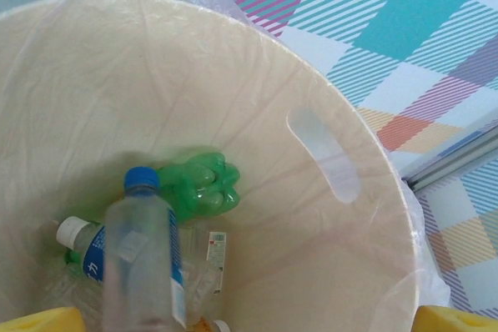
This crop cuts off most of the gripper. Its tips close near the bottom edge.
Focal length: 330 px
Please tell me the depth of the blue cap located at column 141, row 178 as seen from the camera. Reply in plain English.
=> Depth: 11.5 inches.
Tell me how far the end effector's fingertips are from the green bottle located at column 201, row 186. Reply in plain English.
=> Roughly 8.9 inches.
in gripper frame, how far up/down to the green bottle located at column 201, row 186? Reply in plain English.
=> Move 2.0 inches down.
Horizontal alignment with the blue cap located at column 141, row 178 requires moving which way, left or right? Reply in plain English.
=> Confirmed: left.
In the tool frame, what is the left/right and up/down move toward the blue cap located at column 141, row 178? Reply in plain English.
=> It's 3.6 inches left and 1.5 inches down in the gripper's frame.
